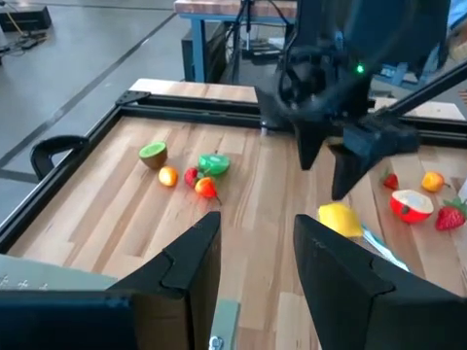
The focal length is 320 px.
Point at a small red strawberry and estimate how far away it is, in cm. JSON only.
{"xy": [454, 214], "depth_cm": 42.8}
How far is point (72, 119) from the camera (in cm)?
238.0
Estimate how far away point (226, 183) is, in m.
0.520
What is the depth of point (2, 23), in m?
3.652
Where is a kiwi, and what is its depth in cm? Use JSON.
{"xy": [154, 152], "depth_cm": 53.1}
